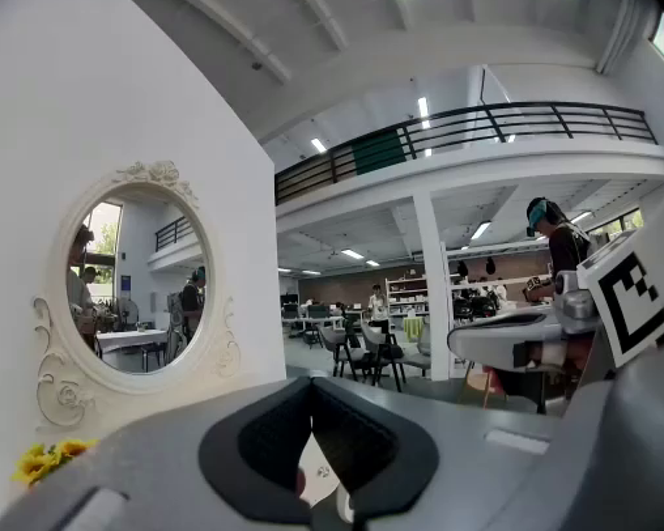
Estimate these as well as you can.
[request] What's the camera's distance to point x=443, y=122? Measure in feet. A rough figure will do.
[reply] About 9 feet from the camera.
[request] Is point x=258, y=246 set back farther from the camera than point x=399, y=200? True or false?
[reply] False.
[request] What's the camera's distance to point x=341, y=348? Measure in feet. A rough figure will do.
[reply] It's about 8 feet away.
